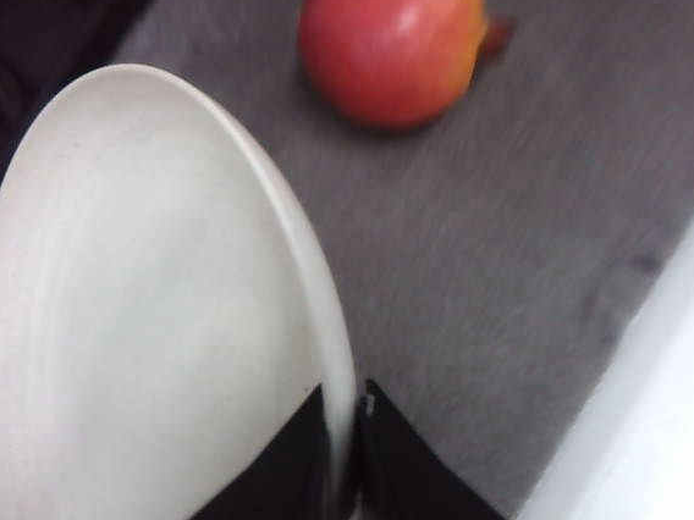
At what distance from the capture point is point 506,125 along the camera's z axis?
258mm

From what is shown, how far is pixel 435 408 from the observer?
235mm

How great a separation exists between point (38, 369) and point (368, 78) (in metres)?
0.176

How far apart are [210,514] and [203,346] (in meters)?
0.097

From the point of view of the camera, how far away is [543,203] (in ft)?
0.808

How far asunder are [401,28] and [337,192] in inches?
3.20

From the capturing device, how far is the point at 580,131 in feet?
0.820

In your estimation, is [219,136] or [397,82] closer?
[219,136]

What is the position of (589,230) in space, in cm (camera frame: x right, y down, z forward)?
(10.4, -1.3, 23.9)

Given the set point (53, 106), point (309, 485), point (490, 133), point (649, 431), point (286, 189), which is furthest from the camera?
point (490, 133)

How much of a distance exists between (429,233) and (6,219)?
17.4 cm

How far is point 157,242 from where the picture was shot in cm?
18.7

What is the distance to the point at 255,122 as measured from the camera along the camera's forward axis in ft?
0.947

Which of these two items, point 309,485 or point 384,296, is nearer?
point 309,485

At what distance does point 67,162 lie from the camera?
20.1 cm

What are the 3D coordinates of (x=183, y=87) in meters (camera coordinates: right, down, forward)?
(-0.046, -0.049, 0.157)

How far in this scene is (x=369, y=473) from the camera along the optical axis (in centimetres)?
9.6

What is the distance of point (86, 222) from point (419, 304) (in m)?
0.139

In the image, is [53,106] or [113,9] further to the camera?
[113,9]

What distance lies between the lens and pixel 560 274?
238 millimetres

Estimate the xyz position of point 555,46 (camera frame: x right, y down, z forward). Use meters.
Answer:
(0.097, -0.100, 0.262)

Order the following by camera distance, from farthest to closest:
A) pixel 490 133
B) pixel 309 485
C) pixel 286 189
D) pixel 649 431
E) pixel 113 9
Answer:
1. pixel 113 9
2. pixel 490 133
3. pixel 649 431
4. pixel 286 189
5. pixel 309 485

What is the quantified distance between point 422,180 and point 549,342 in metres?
0.092
